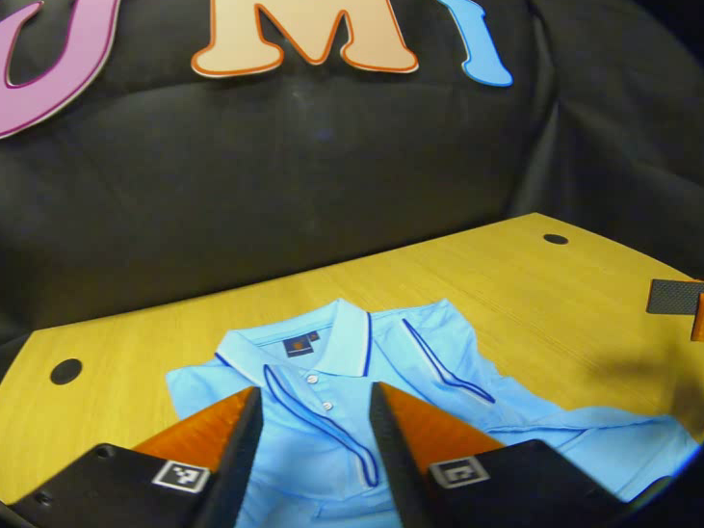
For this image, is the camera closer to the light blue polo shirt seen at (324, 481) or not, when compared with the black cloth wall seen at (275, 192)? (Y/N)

Y

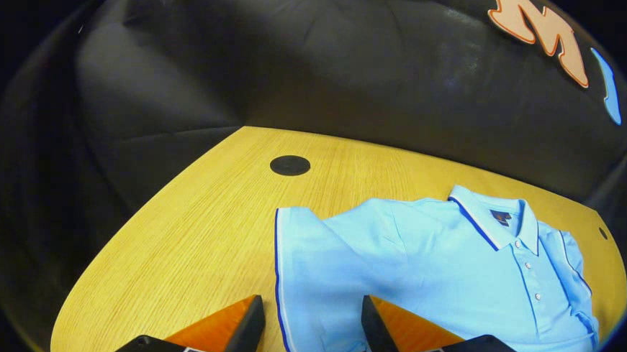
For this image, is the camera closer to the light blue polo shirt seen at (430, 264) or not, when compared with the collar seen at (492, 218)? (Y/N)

Y

